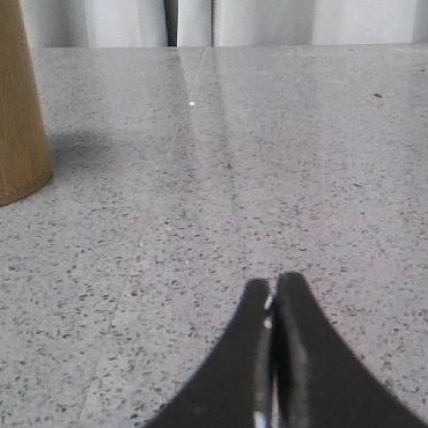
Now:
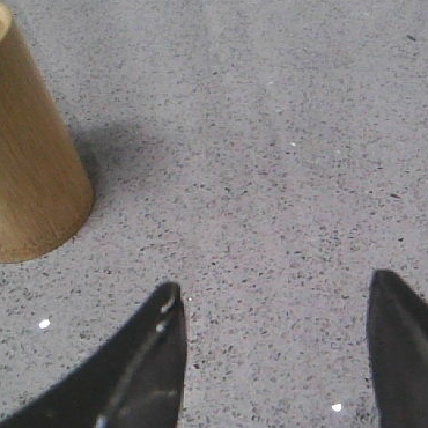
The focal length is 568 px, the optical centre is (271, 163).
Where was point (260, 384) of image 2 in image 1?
[202, 309]
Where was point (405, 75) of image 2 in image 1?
[371, 115]
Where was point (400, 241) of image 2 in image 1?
[362, 214]
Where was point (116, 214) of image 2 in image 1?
[71, 187]
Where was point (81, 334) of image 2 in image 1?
[11, 267]
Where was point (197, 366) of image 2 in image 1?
[134, 294]
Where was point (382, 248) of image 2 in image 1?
[343, 218]
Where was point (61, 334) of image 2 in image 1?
out of view
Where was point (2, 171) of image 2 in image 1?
out of view
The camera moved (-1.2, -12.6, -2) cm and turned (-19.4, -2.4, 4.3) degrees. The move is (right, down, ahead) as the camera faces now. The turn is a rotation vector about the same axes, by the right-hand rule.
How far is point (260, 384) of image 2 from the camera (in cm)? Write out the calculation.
Match in image 1: (202, 309)
Lens distortion: small
Corrected for the turn = (202, 309) rotated by (19.4, 2.4, -4.3) degrees = (232, 117)
Shift in y = 117 - 384 = -267 px
Pixels from centre = 117 - 163 = -46 px
Depth = (focal length × move down - pixels from centre × move ahead) / shift = (568 × (-12.6) - (-46) × (-2)) / (-267) = (-7156.8 - 92) / (-267) = -7248.8 / (-267) = 27.1 cm
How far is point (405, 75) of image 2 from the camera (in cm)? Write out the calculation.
Match in image 1: (371, 115)
Lens distortion: small
Corrected for the turn = (371, 115) rotated by (19.4, 2.4, -4.3) degrees = (395, -103)
Shift in y = -103 - 75 = -178 px
Pixels from centre = -103 - 163 = -266 px
Depth = (focal length × move down - pixels from centre × move ahead) / shift = (568 × (-12.6) - (-266) × (-2)) / (-178) = (-7156.8 - 532) / (-178) = -7688.8 / (-178) = 43.2 cm
